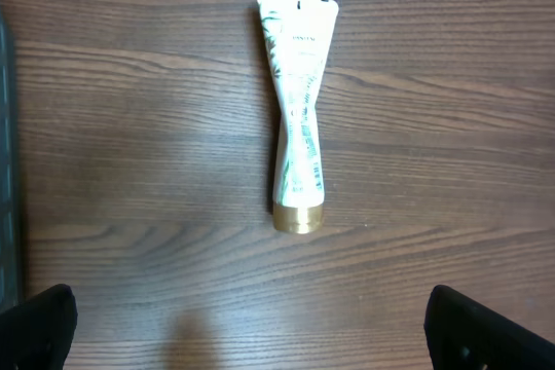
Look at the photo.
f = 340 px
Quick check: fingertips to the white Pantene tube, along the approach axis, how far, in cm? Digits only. 24.5
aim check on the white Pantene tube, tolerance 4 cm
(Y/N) N.
